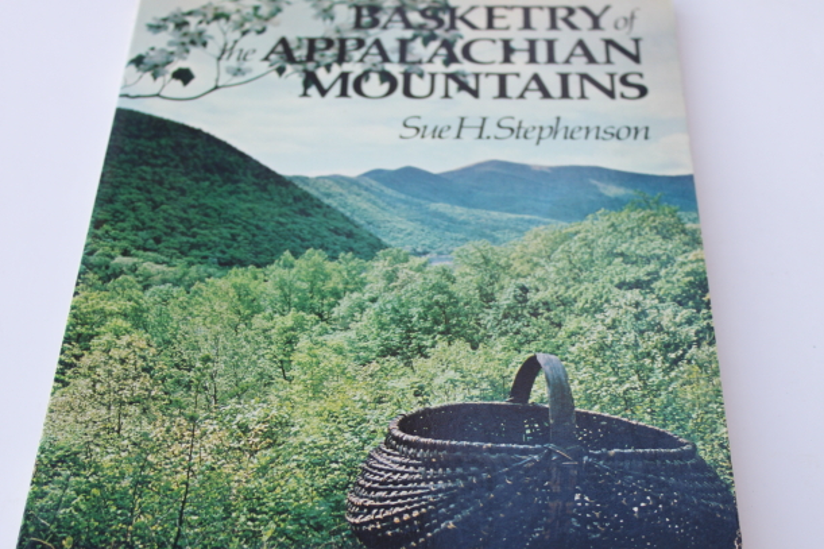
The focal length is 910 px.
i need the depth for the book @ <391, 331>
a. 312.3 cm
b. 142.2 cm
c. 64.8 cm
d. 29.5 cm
d
